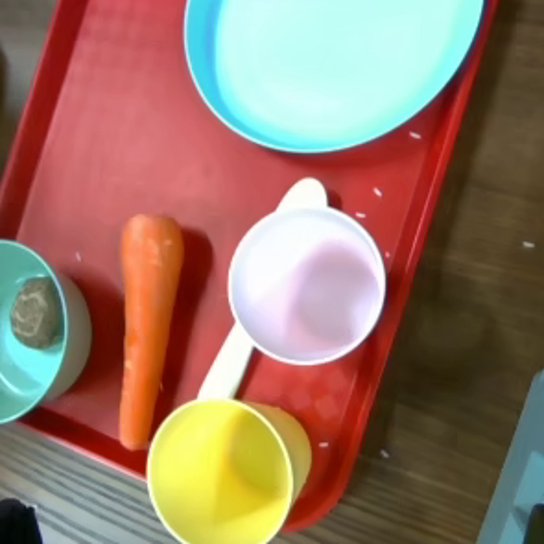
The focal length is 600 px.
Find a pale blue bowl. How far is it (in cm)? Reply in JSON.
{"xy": [323, 58], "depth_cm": 37.5}
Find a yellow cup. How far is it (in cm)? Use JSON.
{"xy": [229, 450], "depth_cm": 35.4}
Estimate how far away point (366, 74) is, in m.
0.366
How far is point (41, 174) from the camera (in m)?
0.438
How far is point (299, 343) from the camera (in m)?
0.313
